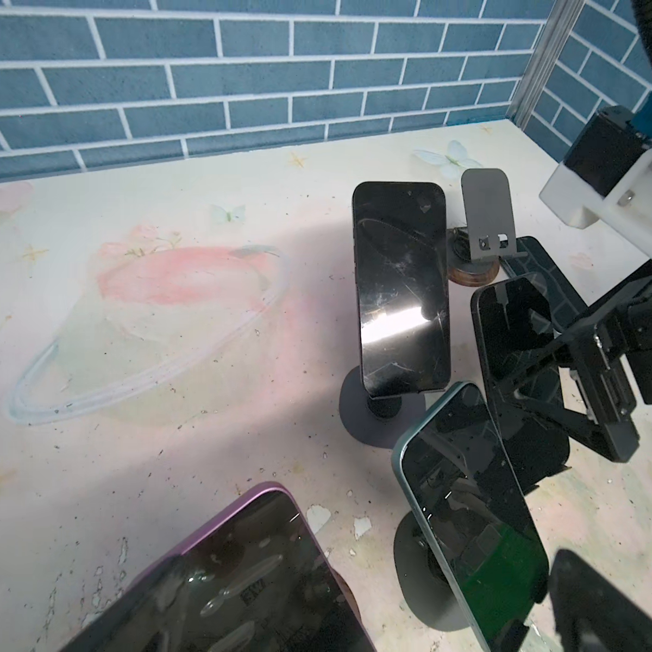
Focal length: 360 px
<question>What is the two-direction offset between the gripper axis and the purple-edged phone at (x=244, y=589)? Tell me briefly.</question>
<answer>Go 0.050 metres to the left and 0.062 metres down.</answer>
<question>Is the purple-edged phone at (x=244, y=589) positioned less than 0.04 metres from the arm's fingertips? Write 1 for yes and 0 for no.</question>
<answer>0</answer>
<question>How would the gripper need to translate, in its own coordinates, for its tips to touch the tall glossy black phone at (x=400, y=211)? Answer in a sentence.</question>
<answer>Head 0.028 metres to the right, 0.056 metres up and 0.226 metres forward.</answer>
